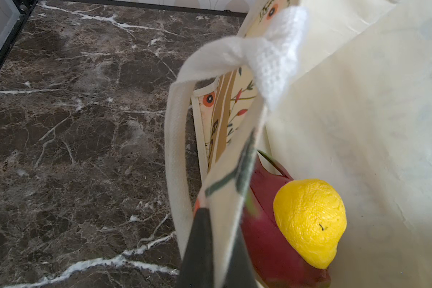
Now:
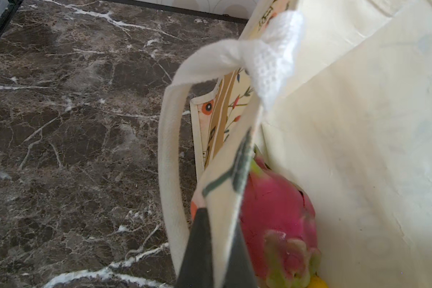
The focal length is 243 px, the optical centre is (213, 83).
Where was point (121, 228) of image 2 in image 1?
[132, 218]
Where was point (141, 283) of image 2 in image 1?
[154, 269]
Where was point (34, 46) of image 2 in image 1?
[45, 52]
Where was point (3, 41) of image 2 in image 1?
[16, 49]
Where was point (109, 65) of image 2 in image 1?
[115, 65]
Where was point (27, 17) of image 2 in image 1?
[37, 25]
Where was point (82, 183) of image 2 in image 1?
[94, 177]
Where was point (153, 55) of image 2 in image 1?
[157, 53]
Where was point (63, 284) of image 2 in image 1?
[80, 272]
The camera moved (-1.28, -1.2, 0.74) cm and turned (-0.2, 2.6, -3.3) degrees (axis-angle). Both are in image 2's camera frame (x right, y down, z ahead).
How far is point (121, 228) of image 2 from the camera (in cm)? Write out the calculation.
Same point in image 1: (132, 218)
Lens distortion: small, but non-square pixels can throw off triangulation
Estimated depth ≈ 27.9 cm
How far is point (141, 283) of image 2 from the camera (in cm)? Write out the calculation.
Same point in image 1: (154, 269)
Lens distortion: small, but non-square pixels can throw off triangulation
Estimated depth ≈ 25.7 cm
